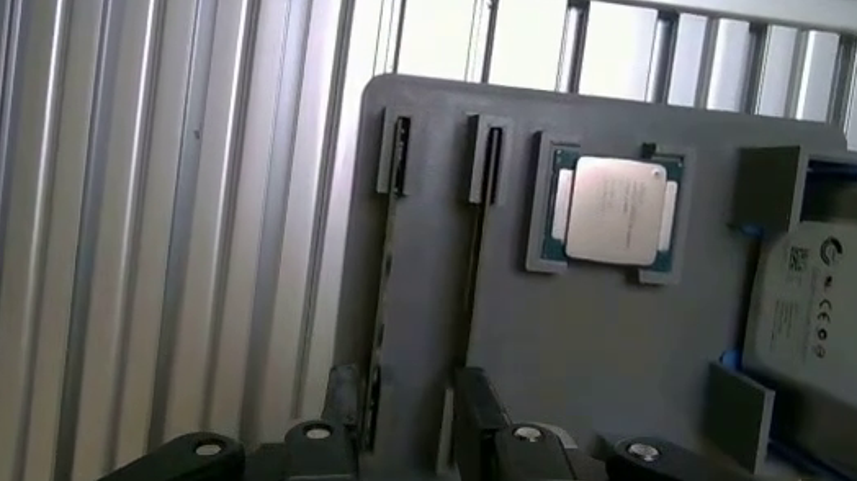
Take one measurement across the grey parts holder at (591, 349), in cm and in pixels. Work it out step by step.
Actual size: about 17.2 cm
Edge pixels: (346, 267), (742, 311)
Size in pixels = sqrt((742 - 346)^2 + (311 - 267)^2) = 398 px
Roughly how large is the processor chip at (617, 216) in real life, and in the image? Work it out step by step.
Actual size: about 4.2 cm
Edge pixels: (612, 262), (625, 159)
Size in pixels = sqrt((625 - 612)^2 + (262 - 159)^2) = 104 px
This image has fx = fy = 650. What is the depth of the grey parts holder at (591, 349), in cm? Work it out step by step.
Distance = focal length * actual size / size in pixels = 650 * 17.2 / 398 = 28.1 cm
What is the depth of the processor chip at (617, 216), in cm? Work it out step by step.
Distance = focal length * actual size / size in pixels = 650 * 4.2 / 104 = 26.2 cm
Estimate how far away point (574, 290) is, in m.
0.274
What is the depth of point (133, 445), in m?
0.284
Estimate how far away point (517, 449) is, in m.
0.104
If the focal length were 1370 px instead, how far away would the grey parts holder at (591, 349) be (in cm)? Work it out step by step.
Distance = focal length * actual size / size in pixels = 1370 * 17.2 / 398 = 59.2 cm
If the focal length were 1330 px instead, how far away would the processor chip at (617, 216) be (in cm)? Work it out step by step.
Distance = focal length * actual size / size in pixels = 1330 * 4.2 / 104 = 53.7 cm
